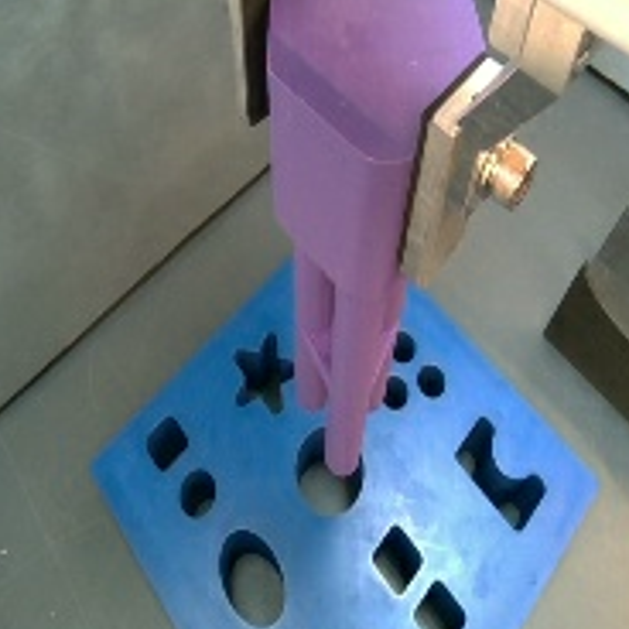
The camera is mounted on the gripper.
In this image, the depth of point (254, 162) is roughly 0.481 meters.
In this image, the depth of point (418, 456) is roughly 0.343 meters.
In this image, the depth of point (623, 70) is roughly 0.529 meters.
